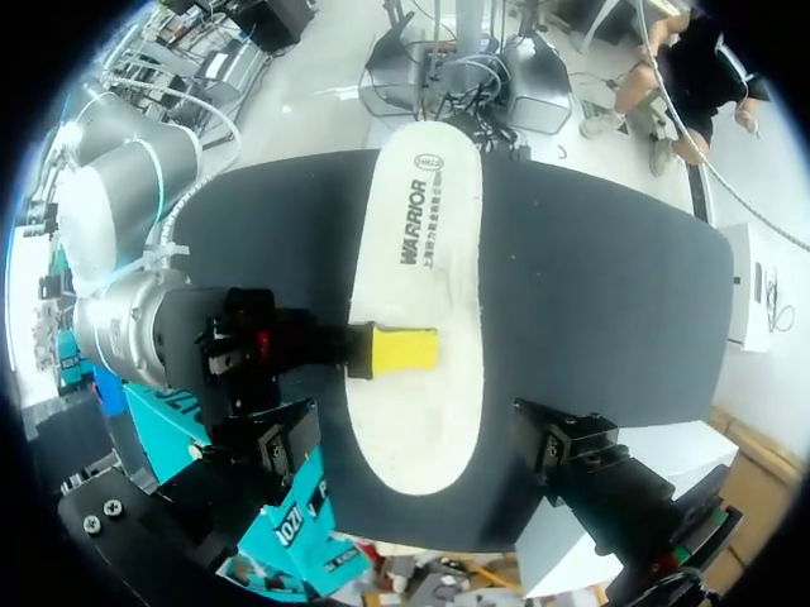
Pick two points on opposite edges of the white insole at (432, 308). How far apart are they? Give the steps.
Real size ≈ 7.3 cm
Endpoints: (351, 308), (479, 308)
Size in the image = 479 − 351 = 128 px
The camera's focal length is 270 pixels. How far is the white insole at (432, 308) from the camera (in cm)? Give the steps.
Depth = focal length × real size / size in the image = 270 × 7.3 / 128 = 15.4 cm
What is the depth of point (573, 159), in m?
0.897
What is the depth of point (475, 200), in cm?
14.6
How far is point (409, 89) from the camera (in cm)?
71.5
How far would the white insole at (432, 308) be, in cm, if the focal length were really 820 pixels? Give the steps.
Depth = focal length × real size / size in the image = 820 × 7.3 / 128 = 46.8 cm
